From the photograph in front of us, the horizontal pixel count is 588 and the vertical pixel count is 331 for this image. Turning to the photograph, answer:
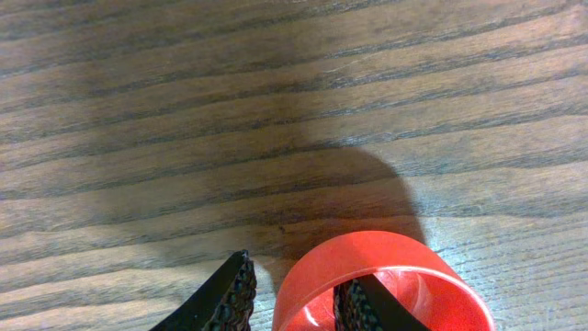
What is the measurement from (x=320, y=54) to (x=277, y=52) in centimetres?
1.3

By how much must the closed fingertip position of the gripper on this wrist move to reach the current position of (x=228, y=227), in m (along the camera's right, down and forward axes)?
(-0.023, -0.012, 0.009)

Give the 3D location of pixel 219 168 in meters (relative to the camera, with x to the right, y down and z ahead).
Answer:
(-0.026, 0.001, 0.099)

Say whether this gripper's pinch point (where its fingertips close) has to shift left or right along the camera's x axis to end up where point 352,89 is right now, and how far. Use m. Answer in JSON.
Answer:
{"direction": "right", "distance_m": 0.019}

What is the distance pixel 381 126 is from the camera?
0.322 feet

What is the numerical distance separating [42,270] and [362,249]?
0.368ft

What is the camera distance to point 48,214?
100 mm

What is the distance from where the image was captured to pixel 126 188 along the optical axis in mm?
99

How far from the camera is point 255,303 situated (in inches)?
4.42

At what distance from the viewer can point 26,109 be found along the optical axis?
0.301ft

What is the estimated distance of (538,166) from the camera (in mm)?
104

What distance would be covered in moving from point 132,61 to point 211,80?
0.95 inches

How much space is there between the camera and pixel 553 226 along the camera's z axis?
0.110m

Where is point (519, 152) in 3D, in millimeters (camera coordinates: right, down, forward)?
(77, -5, 102)

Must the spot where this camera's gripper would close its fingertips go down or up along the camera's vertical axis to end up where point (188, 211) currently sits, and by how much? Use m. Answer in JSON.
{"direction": "up", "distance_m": 0.018}

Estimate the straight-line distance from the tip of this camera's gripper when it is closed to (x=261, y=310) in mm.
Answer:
30

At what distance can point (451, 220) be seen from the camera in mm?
108

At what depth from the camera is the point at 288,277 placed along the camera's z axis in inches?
3.70

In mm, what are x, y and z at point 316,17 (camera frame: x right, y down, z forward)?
(6, -45, 89)

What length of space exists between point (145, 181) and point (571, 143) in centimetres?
14.6

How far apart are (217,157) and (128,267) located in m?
0.053

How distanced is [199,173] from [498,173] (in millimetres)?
103
